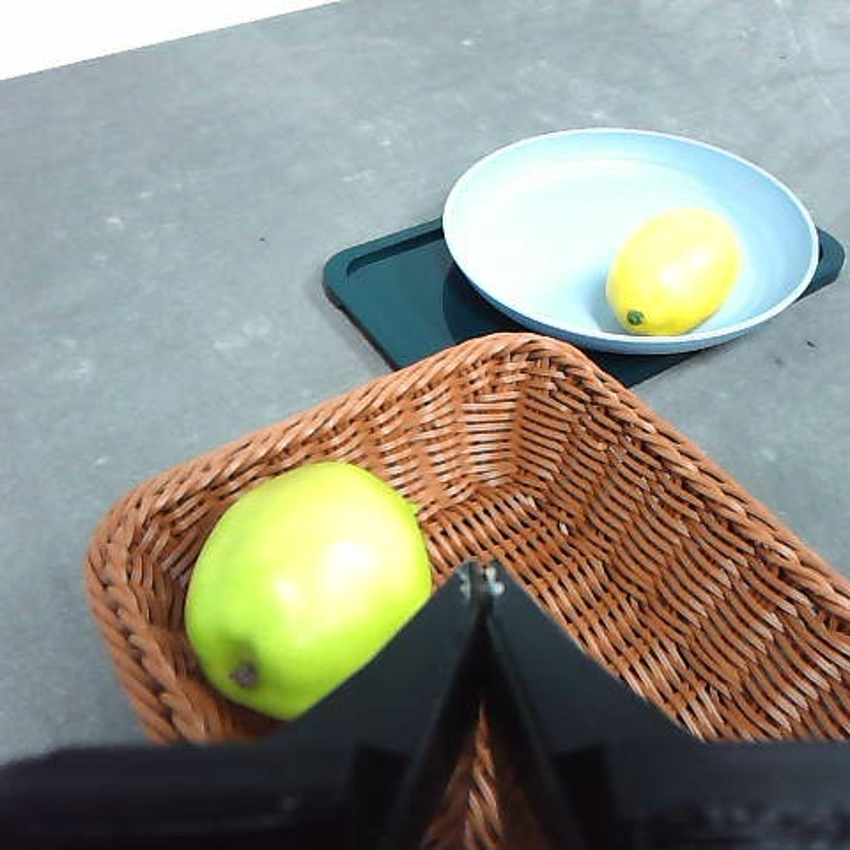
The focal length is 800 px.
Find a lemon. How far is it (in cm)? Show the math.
Pixel: (672, 271)
Endpoints: (622, 324), (725, 222)
Apparent span = √((725 - 622)² + (324 - 222)²) = 145 px
Real span ≈ 7.4 cm
Depth = focal length × real span / apparent span = 800 × 7.4 / 145 = 40.8 cm
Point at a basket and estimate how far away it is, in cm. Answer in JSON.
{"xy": [611, 514], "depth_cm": 31.1}
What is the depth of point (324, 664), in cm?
22.8
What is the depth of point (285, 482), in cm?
25.4
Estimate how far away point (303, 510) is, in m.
0.24
